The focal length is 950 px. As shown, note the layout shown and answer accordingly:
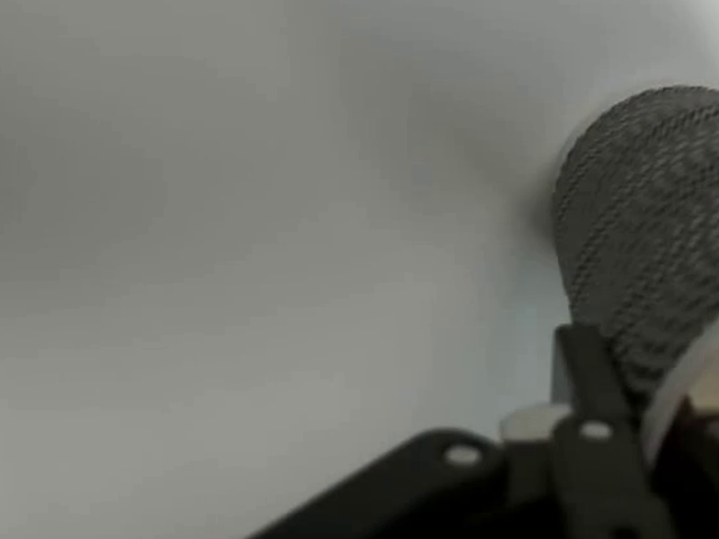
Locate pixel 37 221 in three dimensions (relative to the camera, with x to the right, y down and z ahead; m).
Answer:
(-0.085, -0.013, 0.261)

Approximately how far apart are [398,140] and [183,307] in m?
0.08

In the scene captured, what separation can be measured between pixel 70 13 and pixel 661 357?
0.562 ft

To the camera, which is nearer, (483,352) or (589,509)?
(589,509)

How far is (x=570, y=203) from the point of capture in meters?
0.23

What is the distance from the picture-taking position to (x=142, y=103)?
0.25 metres

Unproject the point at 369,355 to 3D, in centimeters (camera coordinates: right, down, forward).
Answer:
(0.3, 2.5, 27.6)

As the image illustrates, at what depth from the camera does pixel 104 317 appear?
272mm

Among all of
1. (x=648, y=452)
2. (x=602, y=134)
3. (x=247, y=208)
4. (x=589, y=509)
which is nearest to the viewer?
(x=589, y=509)

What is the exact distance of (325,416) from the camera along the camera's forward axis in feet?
0.93

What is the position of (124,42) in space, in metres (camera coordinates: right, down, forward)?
(-0.058, -0.057, 0.243)

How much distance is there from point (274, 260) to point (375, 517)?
163 millimetres

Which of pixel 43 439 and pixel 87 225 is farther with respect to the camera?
pixel 43 439

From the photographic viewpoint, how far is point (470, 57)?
244 mm

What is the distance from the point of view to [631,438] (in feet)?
0.41

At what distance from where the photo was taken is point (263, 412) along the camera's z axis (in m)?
0.28

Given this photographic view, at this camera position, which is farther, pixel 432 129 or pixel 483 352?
pixel 483 352

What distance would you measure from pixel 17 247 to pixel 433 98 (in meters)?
0.12

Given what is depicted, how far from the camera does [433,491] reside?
0.368 feet

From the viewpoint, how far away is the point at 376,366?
0.911ft

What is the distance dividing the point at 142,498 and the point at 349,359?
78 mm

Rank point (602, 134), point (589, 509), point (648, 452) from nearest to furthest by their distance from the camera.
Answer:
point (589, 509)
point (648, 452)
point (602, 134)

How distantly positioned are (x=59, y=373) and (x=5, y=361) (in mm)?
15
